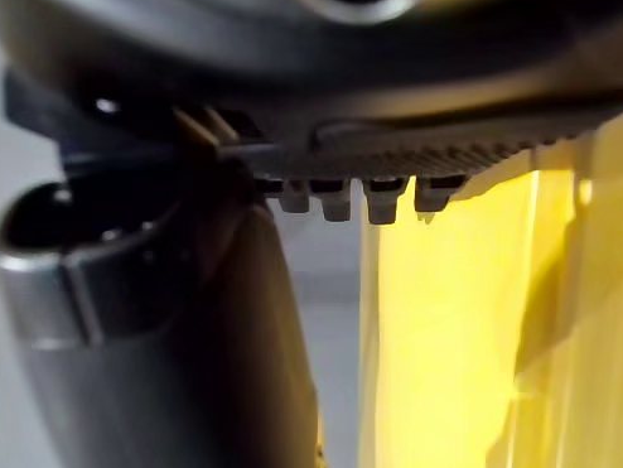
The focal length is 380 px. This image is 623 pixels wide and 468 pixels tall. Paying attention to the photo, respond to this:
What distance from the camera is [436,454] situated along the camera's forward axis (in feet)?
0.525

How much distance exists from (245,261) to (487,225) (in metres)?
0.095

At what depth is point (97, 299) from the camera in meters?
0.044

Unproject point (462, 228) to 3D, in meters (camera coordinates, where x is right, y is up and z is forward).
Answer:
(0.057, 0.002, 0.140)

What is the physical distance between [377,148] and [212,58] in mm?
29

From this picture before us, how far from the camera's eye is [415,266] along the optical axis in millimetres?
191

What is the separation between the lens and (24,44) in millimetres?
53

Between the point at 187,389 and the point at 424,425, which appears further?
the point at 424,425

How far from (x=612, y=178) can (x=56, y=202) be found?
0.361 feet

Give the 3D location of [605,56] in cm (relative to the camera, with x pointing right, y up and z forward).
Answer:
(4.1, 2.5, 5.3)

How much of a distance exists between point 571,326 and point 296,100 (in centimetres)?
9.1

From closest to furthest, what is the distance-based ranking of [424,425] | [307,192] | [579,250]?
1. [579,250]
2. [307,192]
3. [424,425]

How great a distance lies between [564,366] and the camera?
9.7 cm

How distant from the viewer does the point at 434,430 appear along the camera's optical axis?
0.535 feet

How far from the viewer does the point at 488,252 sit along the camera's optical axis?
4.85 inches

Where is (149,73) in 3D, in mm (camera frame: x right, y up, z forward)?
(-21, 20, 50)

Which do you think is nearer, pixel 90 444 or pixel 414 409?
pixel 90 444

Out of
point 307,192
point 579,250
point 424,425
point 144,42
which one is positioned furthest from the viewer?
point 424,425

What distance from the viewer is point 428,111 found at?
57mm

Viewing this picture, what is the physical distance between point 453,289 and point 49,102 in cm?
13.8

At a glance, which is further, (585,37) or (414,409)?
(414,409)

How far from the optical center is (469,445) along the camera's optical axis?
0.133m

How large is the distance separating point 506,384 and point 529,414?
0.034ft
